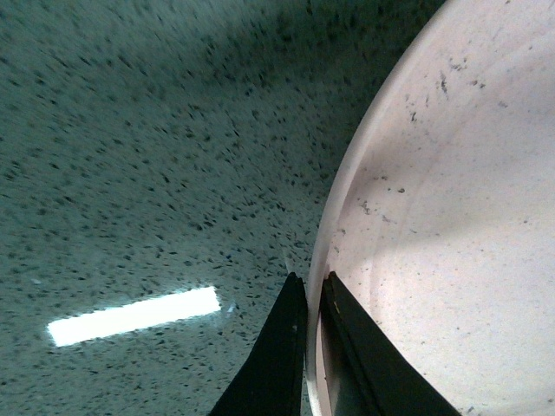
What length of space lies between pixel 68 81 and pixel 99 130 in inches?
0.70

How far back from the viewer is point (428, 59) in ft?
0.317

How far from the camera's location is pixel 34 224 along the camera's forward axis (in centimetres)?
12.6

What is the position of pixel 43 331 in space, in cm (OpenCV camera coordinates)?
(-9.4, 4.8, 13.8)

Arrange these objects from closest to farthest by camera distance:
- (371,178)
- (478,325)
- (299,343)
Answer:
(299,343) → (371,178) → (478,325)

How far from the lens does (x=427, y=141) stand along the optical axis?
0.110 m

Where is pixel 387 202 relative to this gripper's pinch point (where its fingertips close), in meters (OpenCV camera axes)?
(0.027, -0.025, 0.012)

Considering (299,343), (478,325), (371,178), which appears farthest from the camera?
(478,325)

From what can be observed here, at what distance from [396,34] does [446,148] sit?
41 mm

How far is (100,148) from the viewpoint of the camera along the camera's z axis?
0.392ft

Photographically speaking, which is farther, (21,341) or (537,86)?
(21,341)

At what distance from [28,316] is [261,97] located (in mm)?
124

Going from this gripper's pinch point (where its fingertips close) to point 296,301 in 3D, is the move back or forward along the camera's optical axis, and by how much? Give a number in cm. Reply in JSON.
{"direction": "back", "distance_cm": 1.8}

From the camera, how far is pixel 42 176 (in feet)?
0.397

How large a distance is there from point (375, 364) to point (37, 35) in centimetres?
13.5

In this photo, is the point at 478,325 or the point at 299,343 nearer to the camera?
the point at 299,343

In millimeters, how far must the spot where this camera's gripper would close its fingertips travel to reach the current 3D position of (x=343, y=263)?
19

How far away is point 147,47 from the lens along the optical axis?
4.39 inches

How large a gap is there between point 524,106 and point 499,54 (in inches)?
0.79

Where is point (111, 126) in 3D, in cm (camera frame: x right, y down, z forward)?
(-5.7, -2.9, 11.8)

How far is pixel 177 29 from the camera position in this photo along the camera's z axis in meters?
0.110

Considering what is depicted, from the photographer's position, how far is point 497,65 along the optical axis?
0.343ft

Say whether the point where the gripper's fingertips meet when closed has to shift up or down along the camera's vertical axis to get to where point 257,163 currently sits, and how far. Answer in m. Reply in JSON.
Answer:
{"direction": "up", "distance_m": 0.039}

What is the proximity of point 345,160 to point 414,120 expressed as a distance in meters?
0.034

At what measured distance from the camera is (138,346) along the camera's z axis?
14.1cm

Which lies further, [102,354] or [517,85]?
[102,354]

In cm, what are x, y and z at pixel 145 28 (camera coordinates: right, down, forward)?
(-4.2, -5.9, 11.0)
